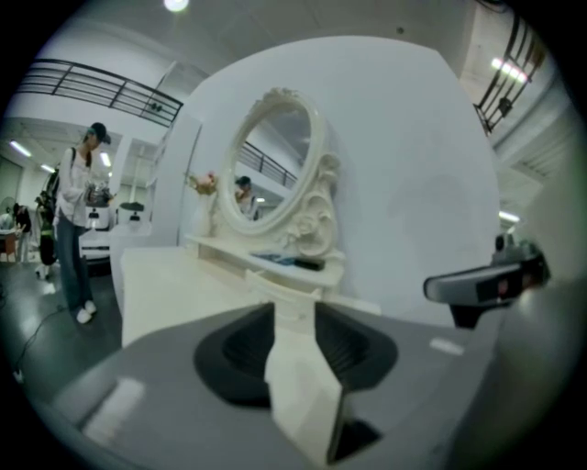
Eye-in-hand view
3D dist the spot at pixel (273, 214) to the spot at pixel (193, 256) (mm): 430
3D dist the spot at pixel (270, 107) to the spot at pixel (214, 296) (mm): 823
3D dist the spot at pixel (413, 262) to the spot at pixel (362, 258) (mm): 149
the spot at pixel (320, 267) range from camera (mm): 310
